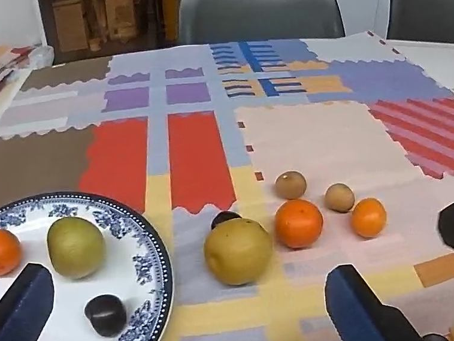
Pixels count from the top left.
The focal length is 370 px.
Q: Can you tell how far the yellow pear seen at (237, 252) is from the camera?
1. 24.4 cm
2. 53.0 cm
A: 1
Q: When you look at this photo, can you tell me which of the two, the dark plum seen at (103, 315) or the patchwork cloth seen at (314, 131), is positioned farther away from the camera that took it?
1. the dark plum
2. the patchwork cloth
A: 2
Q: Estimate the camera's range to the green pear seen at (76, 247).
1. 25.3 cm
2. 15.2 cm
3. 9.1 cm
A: 1
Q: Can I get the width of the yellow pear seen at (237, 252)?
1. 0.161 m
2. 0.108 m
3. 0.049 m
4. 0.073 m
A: 3
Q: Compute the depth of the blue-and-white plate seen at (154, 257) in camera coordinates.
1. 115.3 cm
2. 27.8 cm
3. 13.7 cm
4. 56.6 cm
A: 2
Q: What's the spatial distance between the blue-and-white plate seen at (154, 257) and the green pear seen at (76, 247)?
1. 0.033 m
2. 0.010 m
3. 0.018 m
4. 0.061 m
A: 4
